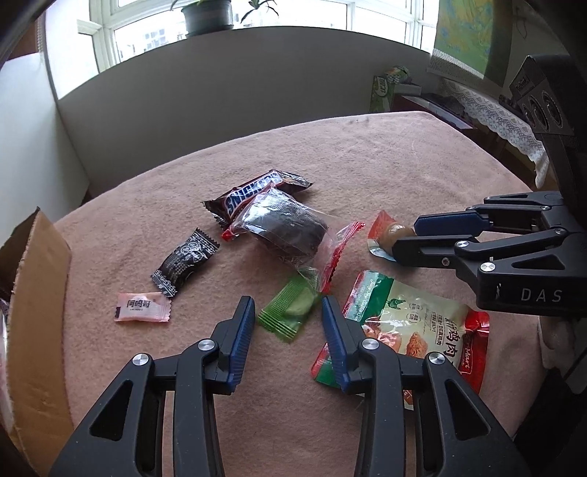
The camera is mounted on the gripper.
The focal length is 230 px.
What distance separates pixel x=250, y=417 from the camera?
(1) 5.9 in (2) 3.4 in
2
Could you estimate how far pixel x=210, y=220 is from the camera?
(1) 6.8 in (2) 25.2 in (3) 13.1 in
1
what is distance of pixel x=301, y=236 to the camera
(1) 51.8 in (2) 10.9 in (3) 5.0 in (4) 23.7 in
3
